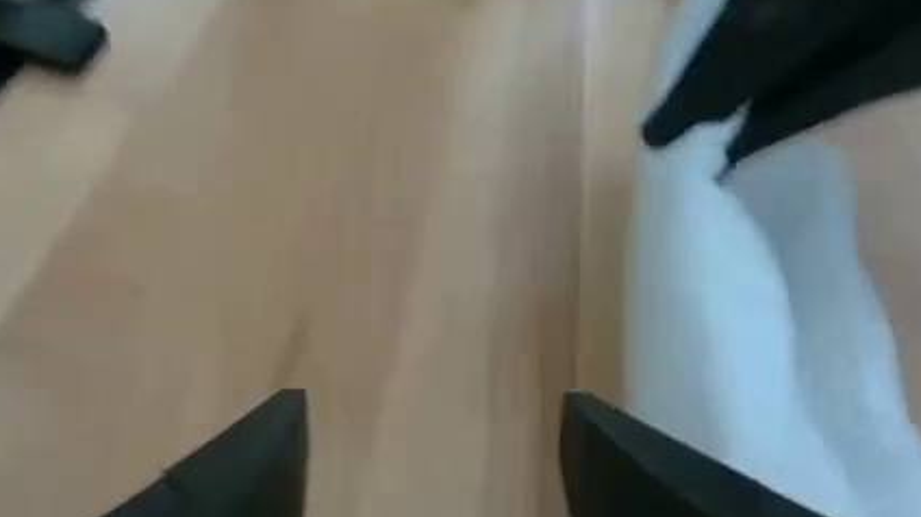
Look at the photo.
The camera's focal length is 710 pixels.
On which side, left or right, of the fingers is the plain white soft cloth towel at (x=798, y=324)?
Right

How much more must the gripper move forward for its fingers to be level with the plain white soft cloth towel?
About 0.081 m

